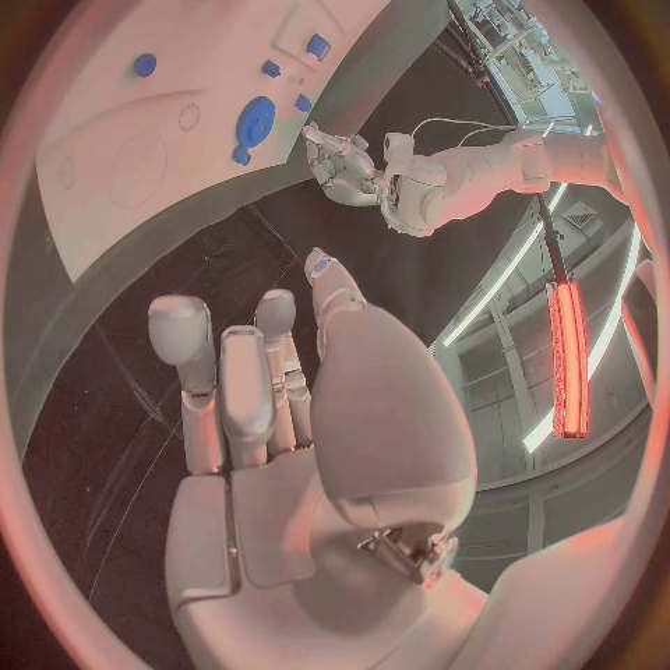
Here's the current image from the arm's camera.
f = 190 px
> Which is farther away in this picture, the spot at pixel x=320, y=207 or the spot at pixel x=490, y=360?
The spot at pixel x=490, y=360
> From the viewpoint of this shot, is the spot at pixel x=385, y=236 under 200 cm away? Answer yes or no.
Yes
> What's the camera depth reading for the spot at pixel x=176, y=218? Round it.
18 cm
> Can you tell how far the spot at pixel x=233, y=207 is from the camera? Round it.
30 cm
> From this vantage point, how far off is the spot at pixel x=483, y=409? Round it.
217 cm
